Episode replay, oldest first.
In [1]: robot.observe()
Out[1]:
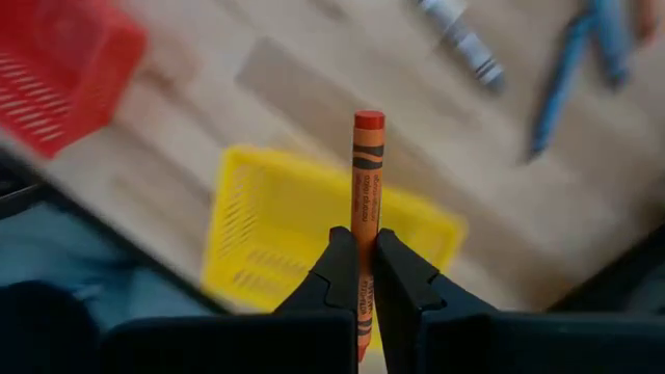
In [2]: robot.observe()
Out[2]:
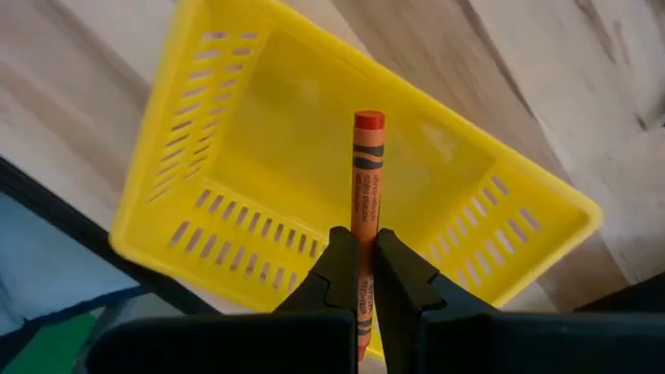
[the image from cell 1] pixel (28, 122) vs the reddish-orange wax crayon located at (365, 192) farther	pixel (28, 122)
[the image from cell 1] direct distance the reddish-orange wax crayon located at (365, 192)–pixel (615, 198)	236 mm
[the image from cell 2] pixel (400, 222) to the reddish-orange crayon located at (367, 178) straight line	107 mm
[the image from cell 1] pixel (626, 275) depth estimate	235 mm
